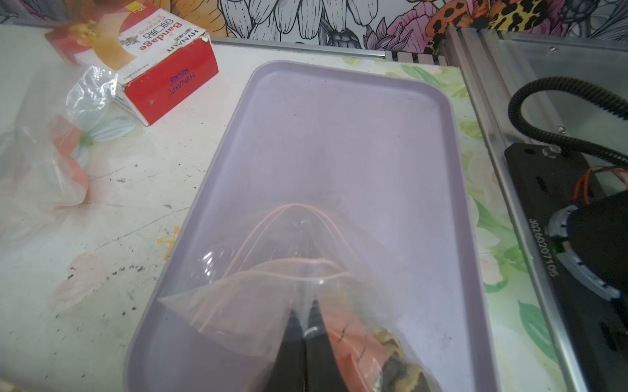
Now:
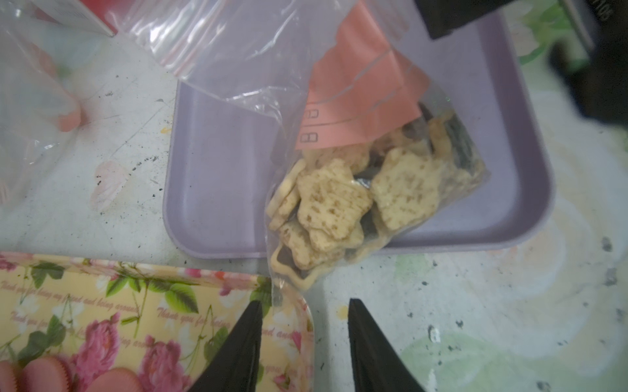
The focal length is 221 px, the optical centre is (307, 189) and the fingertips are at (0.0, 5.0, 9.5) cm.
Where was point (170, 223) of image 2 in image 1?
[130, 366]
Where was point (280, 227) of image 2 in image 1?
out of view
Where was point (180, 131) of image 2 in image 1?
[179, 252]
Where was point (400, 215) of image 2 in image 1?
out of view
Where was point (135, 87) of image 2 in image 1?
[149, 183]
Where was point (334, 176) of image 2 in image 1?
out of view
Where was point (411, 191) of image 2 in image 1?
out of view
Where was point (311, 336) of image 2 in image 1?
out of view
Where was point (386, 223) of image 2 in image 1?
out of view
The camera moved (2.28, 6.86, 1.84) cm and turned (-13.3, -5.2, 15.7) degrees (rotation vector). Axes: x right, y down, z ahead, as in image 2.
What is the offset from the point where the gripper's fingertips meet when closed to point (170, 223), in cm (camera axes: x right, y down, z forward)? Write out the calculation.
Match in image 1: (130, 366)
Lens distortion: small
Without the rotation = (130, 366) rotated by (13.3, 5.2, -15.7) degrees = (220, 317)
Shift in y = 317 - 223 = 94 px
Pixels from centre = 317 - 189 = 128 px
Depth = (focal length * move down - pixels from centre * move ahead) / shift = (221 * 6.86 - 128 * 1.84) / 94 = (1516.06 - 235.52) / 94 = 1280.54 / 94 = 13.6 cm
Right of the camera = (x - centre x) * depth / focal length = (170 - 307) * 13.6 / 221 = -8.4 cm
Down from the camera = (y - centre y) * depth / focal length = (223 - 189) * 13.6 / 221 = 2.1 cm
Offset = (right, down, depth) - fingertips = (-8.4, 2.1, 13.6) - (0.0, 5.0, 9.5) = (-8.4, -2.9, 4.1) cm
Is that point where the fingertips would close? no
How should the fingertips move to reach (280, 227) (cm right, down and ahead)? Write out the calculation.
Match in image 1: out of view, so can't triangulate
Depth by eye ≈ 11.1 cm
Right of the camera = (x - centre x) * depth / focal length = (280 - 307) * 11.1 / 221 = -1.4 cm
Down from the camera = (y - centre y) * depth / focal length = (227 - 189) * 11.1 / 221 = 1.9 cm
Offset = (right, down, depth) - fingertips = (-1.4, 1.9, 11.1) - (0.0, 5.0, 9.5) = (-1.4, -3.1, 1.6) cm
Is that point where the fingertips would close? no
